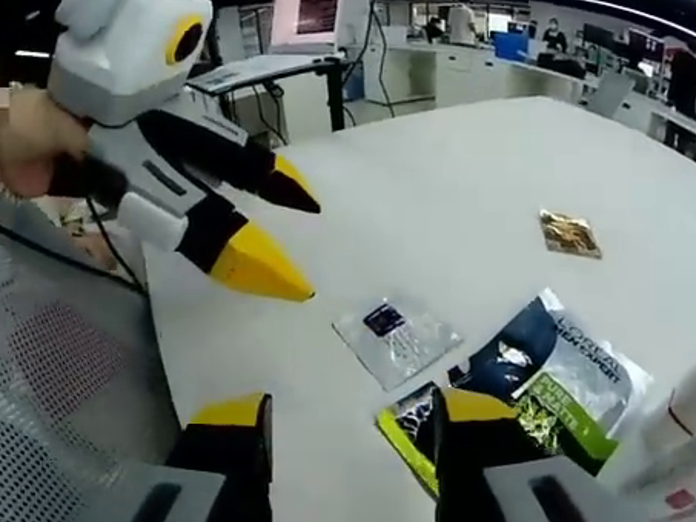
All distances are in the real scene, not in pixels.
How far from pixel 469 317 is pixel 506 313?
2.9cm

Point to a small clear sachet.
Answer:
[395,338]

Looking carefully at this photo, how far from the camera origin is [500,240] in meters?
0.278

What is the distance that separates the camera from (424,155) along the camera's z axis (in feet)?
1.439

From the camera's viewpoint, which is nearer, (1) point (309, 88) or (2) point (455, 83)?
(1) point (309, 88)

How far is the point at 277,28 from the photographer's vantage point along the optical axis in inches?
26.00

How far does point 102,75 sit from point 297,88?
1.989m

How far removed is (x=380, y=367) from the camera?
7.52 inches

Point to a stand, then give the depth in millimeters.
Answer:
(335, 99), 743 millimeters

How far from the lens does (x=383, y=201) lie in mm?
344

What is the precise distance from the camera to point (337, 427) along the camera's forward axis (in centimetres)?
16.3

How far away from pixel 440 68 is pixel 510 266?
2960 millimetres

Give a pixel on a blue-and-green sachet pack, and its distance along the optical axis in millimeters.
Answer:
[550,375], 163 millimeters

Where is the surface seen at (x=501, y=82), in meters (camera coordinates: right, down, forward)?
(1.208, -1.406, 2.072)

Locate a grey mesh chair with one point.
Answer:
(3, 390)

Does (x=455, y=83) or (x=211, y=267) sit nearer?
(x=211, y=267)

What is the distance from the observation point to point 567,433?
5.20 inches

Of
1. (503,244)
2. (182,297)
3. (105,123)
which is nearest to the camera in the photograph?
(105,123)

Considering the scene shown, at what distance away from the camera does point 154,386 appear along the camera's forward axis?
18.6 centimetres

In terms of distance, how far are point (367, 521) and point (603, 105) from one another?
221.9 centimetres

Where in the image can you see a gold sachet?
(569, 232)

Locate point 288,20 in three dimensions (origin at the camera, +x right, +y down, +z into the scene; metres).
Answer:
(-0.146, -0.572, 0.612)
